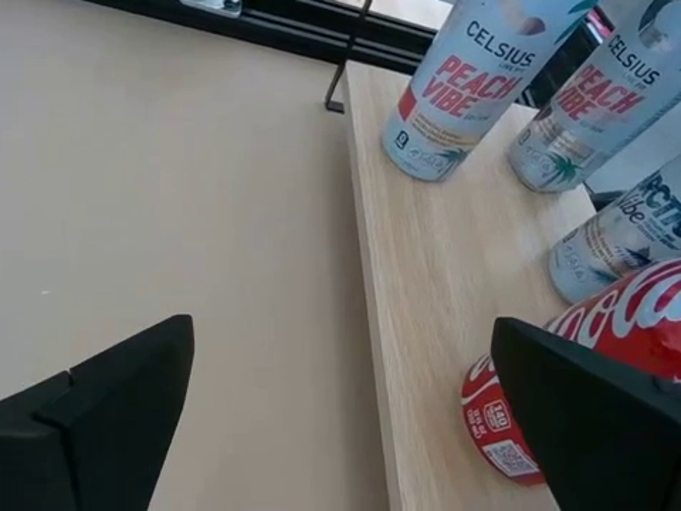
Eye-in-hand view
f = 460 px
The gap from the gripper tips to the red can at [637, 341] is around 9.9 cm.
